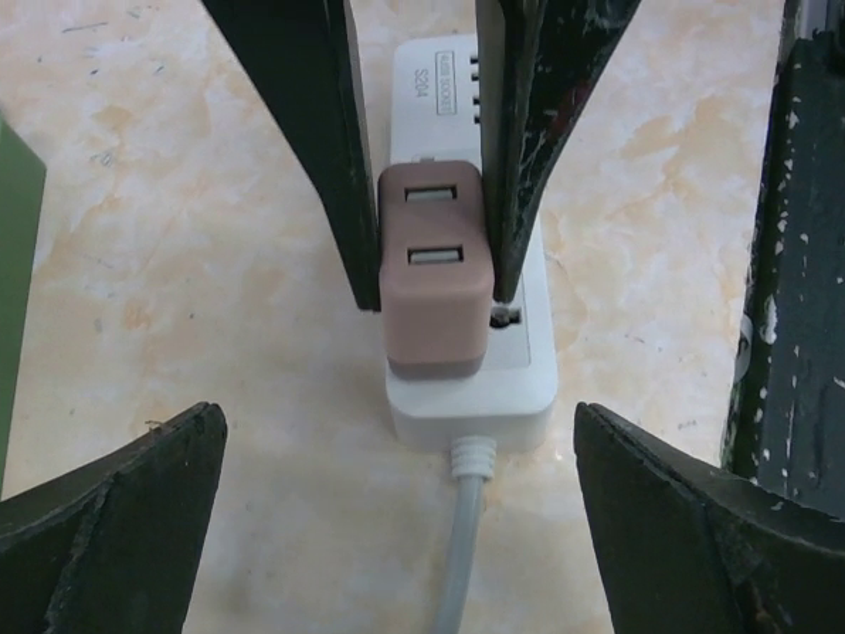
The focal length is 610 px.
**Zoomed in at the bottom of this image and scrolling up, which of the white power strip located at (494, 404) or the plug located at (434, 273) comes into view first?
[A] the plug
[B] the white power strip**
B

**To crop the white power strip out of the photo while keeping the plug, which edge should you trim from: bottom or top?
[A] top
[B] bottom**
B

